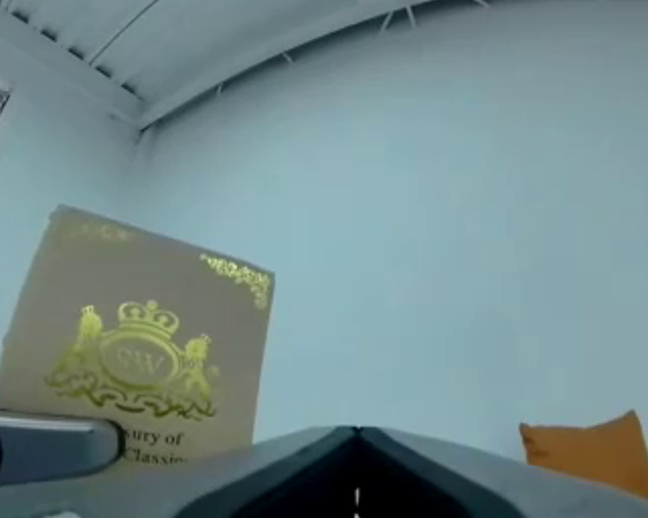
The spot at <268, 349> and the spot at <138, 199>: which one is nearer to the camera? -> the spot at <268, 349>
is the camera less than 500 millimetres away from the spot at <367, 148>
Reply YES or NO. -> NO
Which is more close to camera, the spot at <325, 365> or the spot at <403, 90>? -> the spot at <325, 365>
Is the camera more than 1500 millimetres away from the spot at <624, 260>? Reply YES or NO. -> NO
